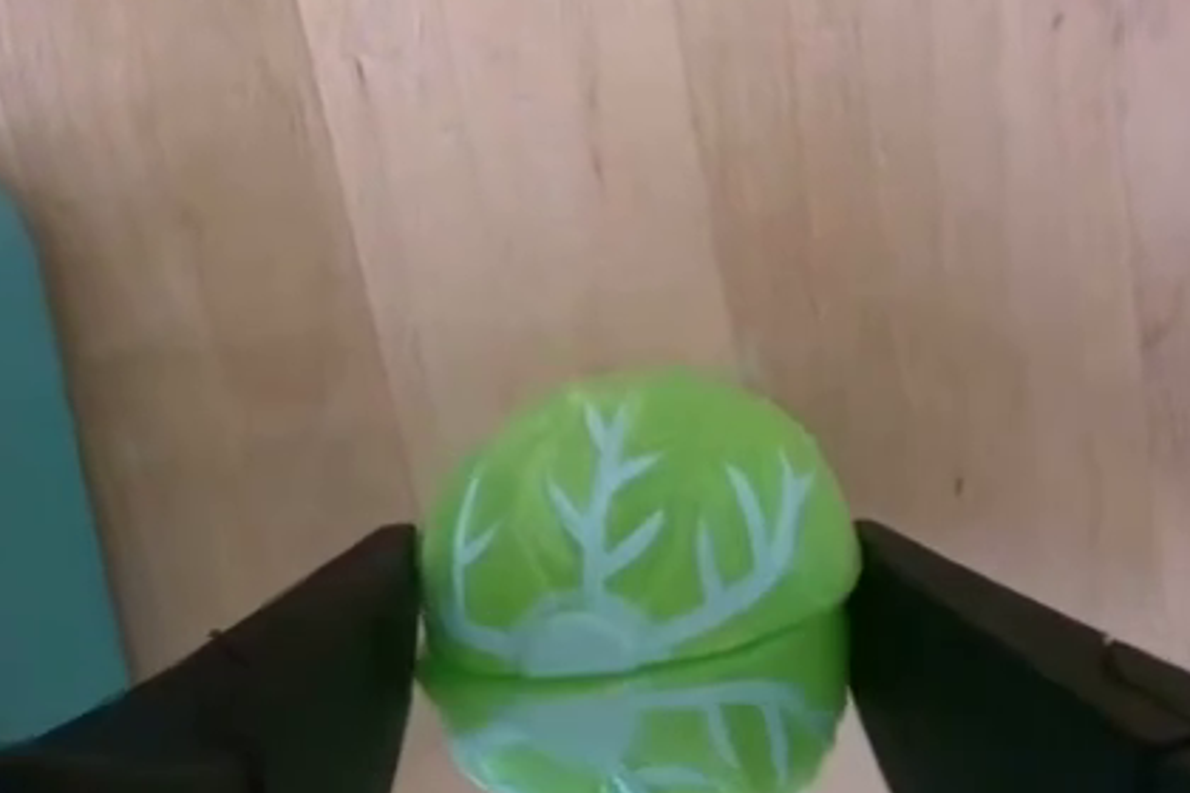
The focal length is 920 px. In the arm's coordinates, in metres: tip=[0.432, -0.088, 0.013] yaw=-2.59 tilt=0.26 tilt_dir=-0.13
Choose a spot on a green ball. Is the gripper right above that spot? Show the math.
Green ball: pixel (636, 598)
Going straight down, the gripper lands at: (625, 559)
Error right in the image ≈ 0.003 m
Error up in the image ≈ 0.004 m
Image right, in the arm's axes = (cos(yaw), sin(yaw)) = (cos(-2.59), sin(-2.59)) = (-0.852, -0.524)
Image up, in the arm's axes = (-sin(yaw), cos(yaw)) = (0.524, -0.852)
Move = error right × image right + error up × image up = 0.003 × (-0.852, -0.524) + 0.004 × (0.524, -0.852) = (0.000, -0.005) m
New position = tip + move = (0.432, -0.088) + (0.000, -0.005) = (0.432, -0.093) m
Distance to move = √(0.000² + (-0.005)²) = 0.005 m
Lined up (within 0.02 m)? 0.005 < 0.02, so yes
